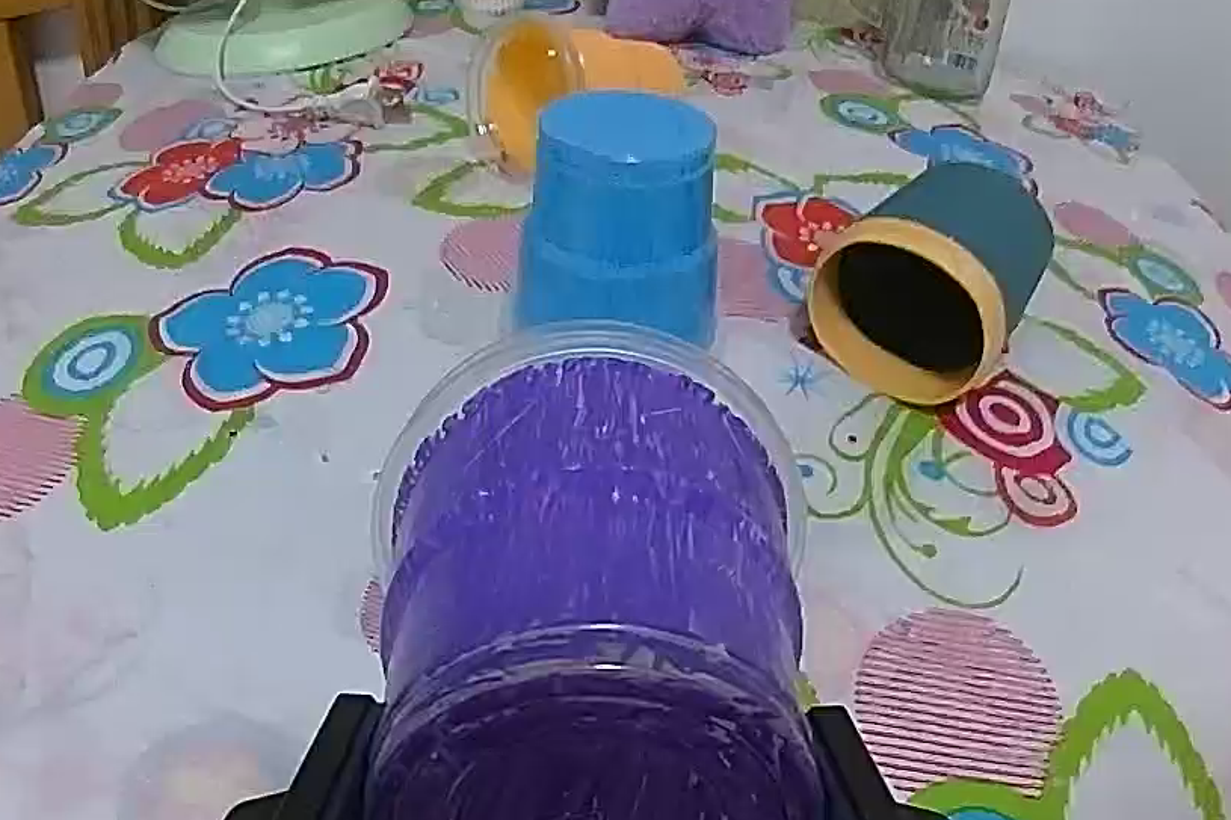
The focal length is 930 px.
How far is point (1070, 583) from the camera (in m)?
0.243
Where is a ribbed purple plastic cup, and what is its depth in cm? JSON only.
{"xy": [592, 783], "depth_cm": 9.5}
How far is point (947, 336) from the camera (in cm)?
31.2
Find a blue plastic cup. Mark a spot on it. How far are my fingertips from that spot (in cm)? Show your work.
Where the fingertips would meet: pixel (579, 718), depth: about 13.1 cm
Blue plastic cup: pixel (618, 230), depth: about 25.7 cm
Ahead = object depth - fingertip depth = 25.7 - 13.1 = 12.6 cm
Right of the fingertips: about 1.1 cm
Down from the fingertips: about -10.5 cm
Distance = sqrt(ahead^2 + right^2 + down^2) = sqrt(12.6^2 + 1.1^2 + (-10.5)^2) = 16.4 cm
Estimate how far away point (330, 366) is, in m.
0.297
